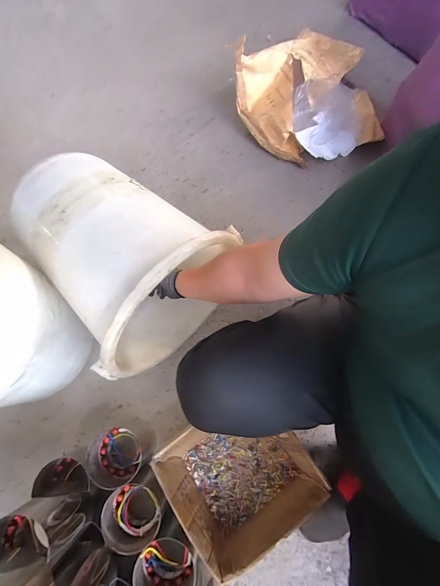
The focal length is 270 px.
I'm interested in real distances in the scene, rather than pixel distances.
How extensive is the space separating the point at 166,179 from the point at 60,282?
60.5 centimetres

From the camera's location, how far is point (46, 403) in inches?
30.94

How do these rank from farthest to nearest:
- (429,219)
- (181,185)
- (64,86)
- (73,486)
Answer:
(64,86)
(181,185)
(73,486)
(429,219)

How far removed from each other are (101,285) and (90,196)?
0.683 feet

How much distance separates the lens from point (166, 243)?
1.756 feet

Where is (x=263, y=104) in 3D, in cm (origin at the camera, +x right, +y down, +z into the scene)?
(15.7, -67.3, 98.1)

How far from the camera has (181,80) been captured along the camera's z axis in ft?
3.73

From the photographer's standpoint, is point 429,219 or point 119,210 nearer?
point 429,219

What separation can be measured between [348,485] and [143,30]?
180.0cm

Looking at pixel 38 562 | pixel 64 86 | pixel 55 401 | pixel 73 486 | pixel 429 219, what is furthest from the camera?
pixel 64 86

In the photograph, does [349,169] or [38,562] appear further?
[349,169]

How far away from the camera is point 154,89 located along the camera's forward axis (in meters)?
1.17

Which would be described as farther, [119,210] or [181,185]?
[181,185]

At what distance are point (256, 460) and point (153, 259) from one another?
1.945ft

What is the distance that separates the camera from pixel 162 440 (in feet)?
2.49

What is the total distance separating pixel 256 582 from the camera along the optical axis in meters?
0.66

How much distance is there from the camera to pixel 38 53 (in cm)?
134.6

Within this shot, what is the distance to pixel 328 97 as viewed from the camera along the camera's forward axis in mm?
996

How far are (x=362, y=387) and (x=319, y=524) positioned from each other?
0.55 m

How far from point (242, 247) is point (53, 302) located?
45.4 centimetres

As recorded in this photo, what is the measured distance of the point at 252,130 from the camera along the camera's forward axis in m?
1.03

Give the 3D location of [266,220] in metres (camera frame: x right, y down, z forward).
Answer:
(0.164, -0.252, 0.957)

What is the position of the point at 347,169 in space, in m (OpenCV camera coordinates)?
(0.483, -0.467, 1.039)
